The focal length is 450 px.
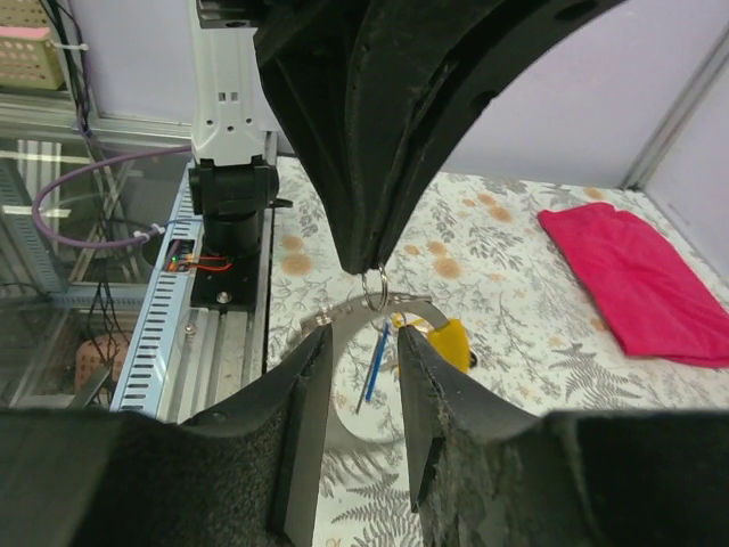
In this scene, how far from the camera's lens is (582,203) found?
0.79 meters

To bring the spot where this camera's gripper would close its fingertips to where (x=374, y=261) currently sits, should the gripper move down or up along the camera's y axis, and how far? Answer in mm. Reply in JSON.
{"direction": "up", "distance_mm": 25}

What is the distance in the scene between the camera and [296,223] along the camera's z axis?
61.7 cm

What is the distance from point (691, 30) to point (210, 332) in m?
0.87

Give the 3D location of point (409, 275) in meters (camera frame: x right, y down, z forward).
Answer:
(0.053, -0.005, 0.583)

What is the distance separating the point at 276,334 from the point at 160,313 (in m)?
0.12

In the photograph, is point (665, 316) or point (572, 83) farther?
point (572, 83)

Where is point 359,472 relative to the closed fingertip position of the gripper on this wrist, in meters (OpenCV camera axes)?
(-0.007, 0.153, 0.244)

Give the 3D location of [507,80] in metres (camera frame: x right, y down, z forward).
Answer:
(0.034, -0.049, 0.109)

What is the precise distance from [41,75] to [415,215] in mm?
645

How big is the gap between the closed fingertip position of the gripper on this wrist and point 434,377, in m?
0.06

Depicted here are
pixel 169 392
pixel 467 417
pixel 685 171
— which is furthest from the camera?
pixel 685 171

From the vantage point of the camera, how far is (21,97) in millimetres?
715

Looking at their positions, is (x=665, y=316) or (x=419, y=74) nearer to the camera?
(x=419, y=74)

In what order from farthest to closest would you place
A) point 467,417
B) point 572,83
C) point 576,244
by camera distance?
point 572,83, point 576,244, point 467,417

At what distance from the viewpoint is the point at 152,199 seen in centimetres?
61.5

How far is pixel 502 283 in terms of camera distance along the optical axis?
0.60 metres

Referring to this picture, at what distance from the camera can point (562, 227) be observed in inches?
27.25

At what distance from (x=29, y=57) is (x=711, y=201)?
1.15 metres

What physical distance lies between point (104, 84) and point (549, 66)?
2.353ft

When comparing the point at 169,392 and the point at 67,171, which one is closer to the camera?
the point at 169,392

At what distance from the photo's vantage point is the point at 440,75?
0.10 metres

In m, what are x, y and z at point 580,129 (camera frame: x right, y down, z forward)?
(0.398, -0.281, 0.831)

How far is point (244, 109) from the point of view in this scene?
399mm

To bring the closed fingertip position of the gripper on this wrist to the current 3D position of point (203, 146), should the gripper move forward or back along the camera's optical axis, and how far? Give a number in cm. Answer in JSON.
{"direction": "forward", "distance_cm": 25.6}

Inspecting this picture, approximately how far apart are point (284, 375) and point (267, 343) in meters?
0.40

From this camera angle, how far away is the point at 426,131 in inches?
4.69
